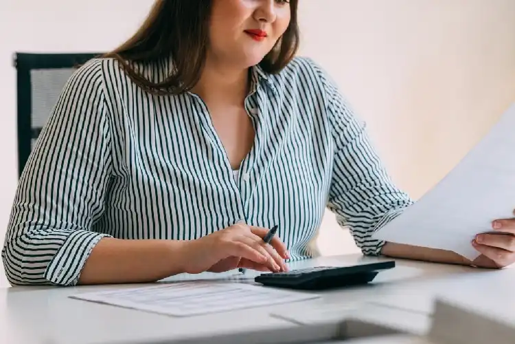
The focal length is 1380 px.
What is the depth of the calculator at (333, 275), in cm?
201.2
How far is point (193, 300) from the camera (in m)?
1.93
